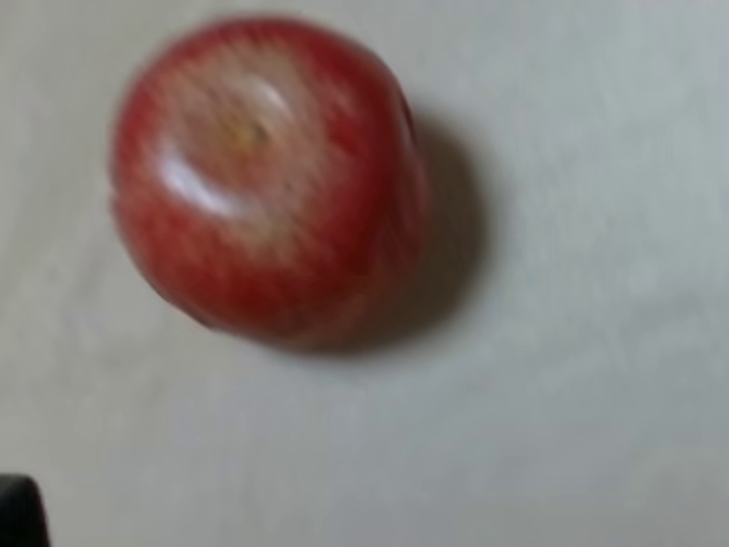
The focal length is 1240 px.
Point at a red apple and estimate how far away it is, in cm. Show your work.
Pixel: (268, 176)
Endpoints: (269, 19), (269, 339)
Size in pixels = 339 - 19 = 320 px
Real size ≈ 7.2 cm
Distance from the camera = focal length × real size / size in pixels = 1240 × 7.2 / 320 = 27.9 cm
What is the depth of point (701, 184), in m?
0.338
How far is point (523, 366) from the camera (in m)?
0.326
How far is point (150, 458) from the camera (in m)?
0.316
